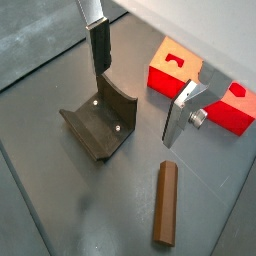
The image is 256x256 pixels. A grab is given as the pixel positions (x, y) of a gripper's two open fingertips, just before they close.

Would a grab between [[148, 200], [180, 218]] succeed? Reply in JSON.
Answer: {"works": true}

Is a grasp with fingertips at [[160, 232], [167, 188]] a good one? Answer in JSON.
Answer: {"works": false, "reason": "too_narrow"}

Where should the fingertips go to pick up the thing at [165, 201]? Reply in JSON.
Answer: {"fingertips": [[149, 198], [180, 207]]}

